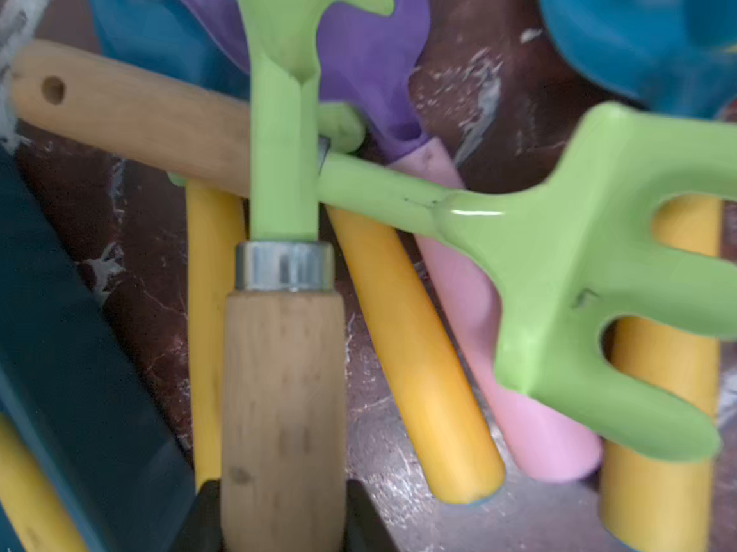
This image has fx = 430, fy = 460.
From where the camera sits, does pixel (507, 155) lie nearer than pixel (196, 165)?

No

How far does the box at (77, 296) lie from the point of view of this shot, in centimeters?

15.1 centimeters

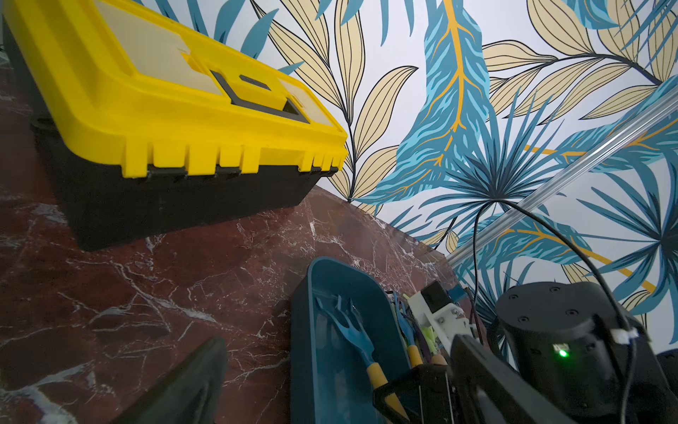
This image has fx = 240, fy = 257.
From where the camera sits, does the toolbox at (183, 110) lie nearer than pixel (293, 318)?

Yes

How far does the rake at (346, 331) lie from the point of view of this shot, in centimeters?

36.5 centimeters

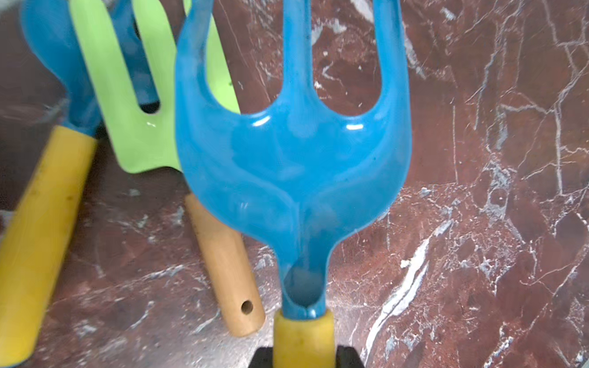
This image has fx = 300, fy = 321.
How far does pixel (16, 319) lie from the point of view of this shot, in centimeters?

13.2 centimeters

